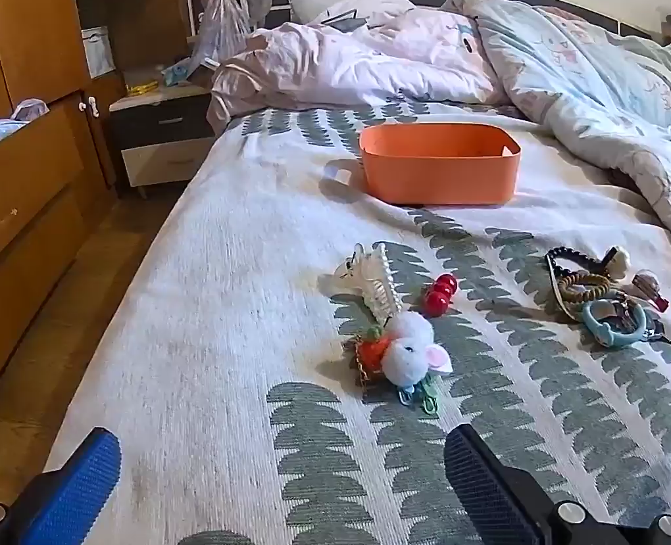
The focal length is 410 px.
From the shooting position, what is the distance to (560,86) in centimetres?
83.9

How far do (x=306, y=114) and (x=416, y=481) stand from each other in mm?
792

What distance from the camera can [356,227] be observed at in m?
0.431

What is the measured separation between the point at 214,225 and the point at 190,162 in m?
1.148

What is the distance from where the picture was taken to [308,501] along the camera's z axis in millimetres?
192

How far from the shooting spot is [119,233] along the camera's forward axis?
1.326 m

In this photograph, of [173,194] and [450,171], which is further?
[173,194]

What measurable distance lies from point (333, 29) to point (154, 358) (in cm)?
94.1

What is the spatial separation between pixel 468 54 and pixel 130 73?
1.403 m

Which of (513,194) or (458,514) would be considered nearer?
(458,514)

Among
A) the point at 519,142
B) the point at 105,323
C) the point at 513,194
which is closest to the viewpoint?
the point at 513,194

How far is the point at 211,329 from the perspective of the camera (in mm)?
298

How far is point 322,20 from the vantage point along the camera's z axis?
1.050 meters

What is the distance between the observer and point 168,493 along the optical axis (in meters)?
0.190

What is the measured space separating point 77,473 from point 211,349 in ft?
0.688

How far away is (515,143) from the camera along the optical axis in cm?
46.4

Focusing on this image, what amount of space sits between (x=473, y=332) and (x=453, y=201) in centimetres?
21.4

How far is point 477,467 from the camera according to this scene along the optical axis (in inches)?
3.57

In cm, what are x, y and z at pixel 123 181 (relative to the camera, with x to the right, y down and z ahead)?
(-87.8, -40.6, 152.4)

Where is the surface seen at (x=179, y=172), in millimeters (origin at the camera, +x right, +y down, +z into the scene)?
(-594, -403, 1477)

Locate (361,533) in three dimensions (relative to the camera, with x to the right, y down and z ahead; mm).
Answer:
(18, 133, 179)

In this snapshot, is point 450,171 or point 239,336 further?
point 450,171

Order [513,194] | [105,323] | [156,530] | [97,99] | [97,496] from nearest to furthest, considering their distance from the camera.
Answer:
[97,496] < [156,530] < [513,194] < [105,323] < [97,99]
